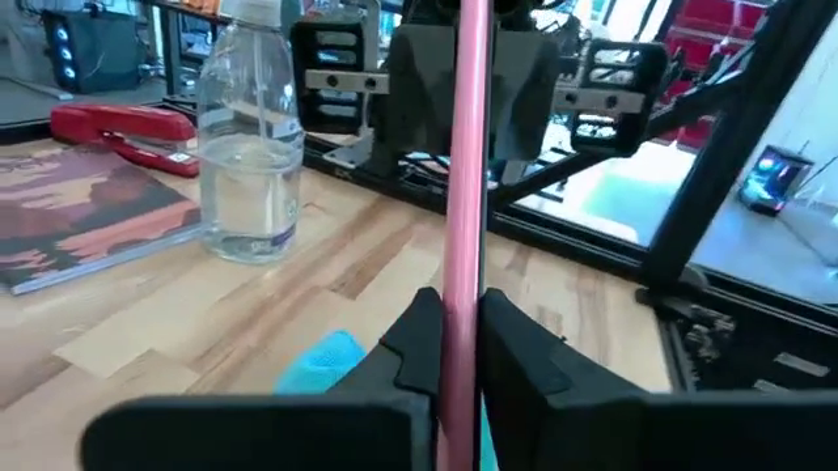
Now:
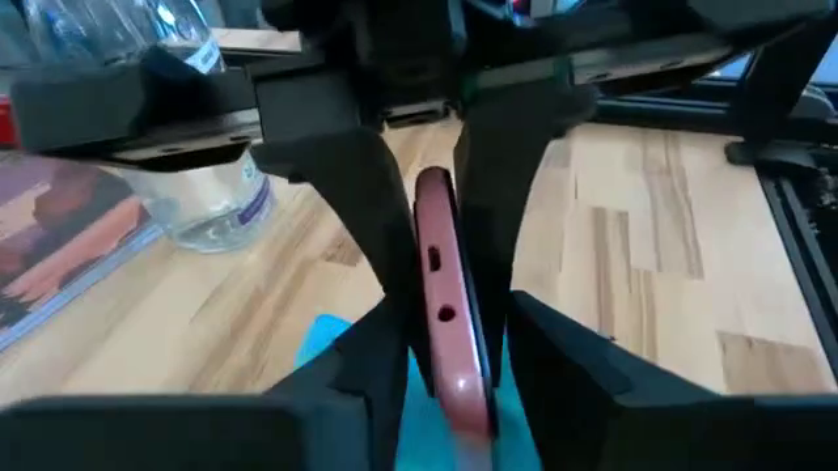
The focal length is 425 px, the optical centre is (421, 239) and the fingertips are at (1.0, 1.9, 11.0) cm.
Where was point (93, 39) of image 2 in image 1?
[235, 91]
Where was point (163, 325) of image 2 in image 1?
[186, 304]
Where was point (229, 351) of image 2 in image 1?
[236, 338]
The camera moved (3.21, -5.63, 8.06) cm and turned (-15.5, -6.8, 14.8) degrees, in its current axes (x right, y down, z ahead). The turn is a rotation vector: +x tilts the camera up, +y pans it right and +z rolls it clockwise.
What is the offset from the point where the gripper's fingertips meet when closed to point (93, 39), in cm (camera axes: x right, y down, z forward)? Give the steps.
In image 1: (235, 91)
Lens distortion: small
With the camera's turn undone = (235, 91) rotated by (15.5, 6.8, -14.8) degrees = (225, 12)
Disparity in x = 225 - 93 = 132 px
Pixels from centre = 225 - 421 = -196 px
Depth = (focal length × move right - pixels from centre × move ahead) / disparity = (425 × 3.21 - (-196) × 8.06) / 132 = (1364.25 - (-1579.76)) / 132 = 2944.01 / 132 = 22.3 cm
Right of the camera ≈ -17.5 cm
Down from the camera ≈ -10.6 cm
From the fingertips = (right, down, depth) - fingertips = (-17.5, -10.6, 22.3) - (1.0, 1.9, 11.0) = (-18.5, -12.5, 11.3) cm
Between the fingers? no
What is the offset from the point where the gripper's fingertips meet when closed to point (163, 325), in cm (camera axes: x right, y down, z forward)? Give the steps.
In image 1: (186, 304)
Lens distortion: small
With the camera's turn undone = (186, 304) rotated by (15.5, 6.8, -14.8) degrees = (260, 237)
Disparity in x = 260 - 163 = 97 px
Pixels from centre = 260 - 421 = -161 px
Depth = (focal length × move right - pixels from centre × move ahead) / disparity = (425 × 3.21 - (-161) × 8.06) / 97 = (1364.25 - (-1297.66)) / 97 = 2661.91 / 97 = 27.4 cm
Right of the camera ≈ -16.9 cm
Down from the camera ≈ 5.6 cm
From the fingertips = (right, down, depth) - fingertips = (-16.9, 5.6, 27.4) - (1.0, 1.9, 11.0) = (-17.9, 3.7, 16.4) cm
Between the fingers? no
